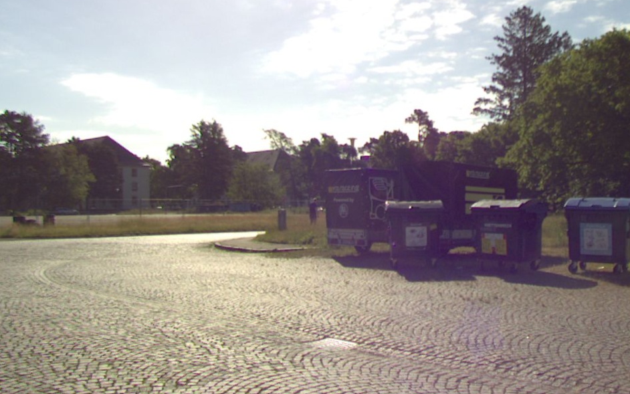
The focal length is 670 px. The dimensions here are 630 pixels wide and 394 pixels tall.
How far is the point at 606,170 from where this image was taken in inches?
1182

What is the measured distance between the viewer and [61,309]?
1057cm

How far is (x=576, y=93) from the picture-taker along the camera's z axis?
31.9m

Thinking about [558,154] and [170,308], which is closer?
[170,308]

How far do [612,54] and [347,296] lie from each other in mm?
27124

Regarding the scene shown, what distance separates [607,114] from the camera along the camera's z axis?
3041 cm

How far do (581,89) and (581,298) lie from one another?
2509 cm

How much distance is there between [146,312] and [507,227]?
688 cm

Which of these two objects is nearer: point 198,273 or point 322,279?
point 322,279

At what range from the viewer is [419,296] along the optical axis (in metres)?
10.9

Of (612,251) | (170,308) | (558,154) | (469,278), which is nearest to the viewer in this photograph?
(170,308)

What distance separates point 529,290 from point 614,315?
260cm

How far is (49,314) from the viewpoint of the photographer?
32.2ft

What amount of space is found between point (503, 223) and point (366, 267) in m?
4.13

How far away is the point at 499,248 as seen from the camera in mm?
12982

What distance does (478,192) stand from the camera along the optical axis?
55.4 ft

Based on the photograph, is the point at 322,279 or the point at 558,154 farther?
the point at 558,154

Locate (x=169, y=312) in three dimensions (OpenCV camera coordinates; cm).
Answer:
(-221, 172, 1054)

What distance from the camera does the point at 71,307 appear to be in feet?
35.6

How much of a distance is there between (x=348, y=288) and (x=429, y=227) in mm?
2929

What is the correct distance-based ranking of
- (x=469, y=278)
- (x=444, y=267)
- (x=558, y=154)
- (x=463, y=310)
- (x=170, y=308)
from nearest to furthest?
(x=463, y=310), (x=170, y=308), (x=469, y=278), (x=444, y=267), (x=558, y=154)

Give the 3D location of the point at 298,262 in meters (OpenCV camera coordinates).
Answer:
(-0.39, 1.70, 17.94)

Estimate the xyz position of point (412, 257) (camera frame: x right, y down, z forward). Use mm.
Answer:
(2114, 1259, 14090)
